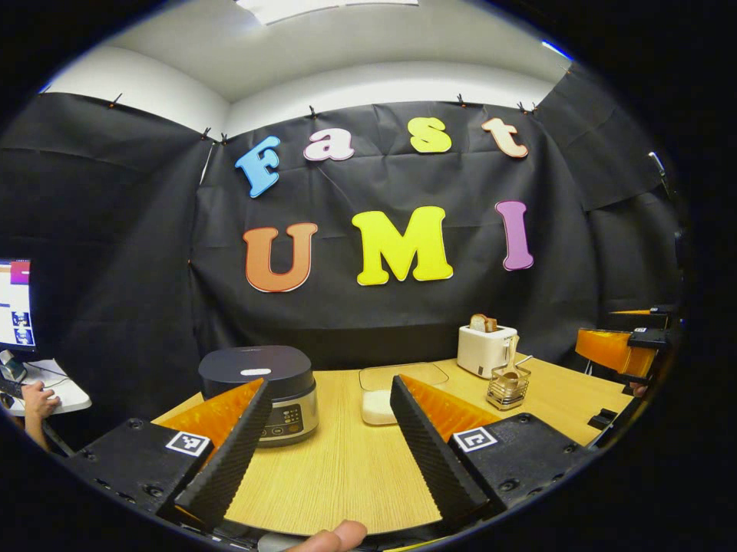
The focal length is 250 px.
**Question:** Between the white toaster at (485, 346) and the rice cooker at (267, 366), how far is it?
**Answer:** Close to 53.9 cm.

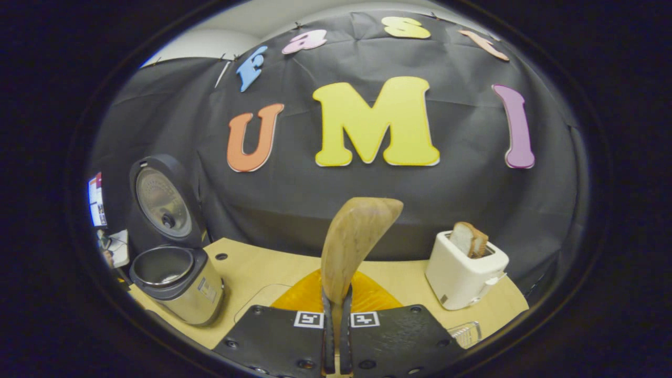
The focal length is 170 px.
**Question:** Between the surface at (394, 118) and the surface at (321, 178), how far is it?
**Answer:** Close to 28.6 cm.

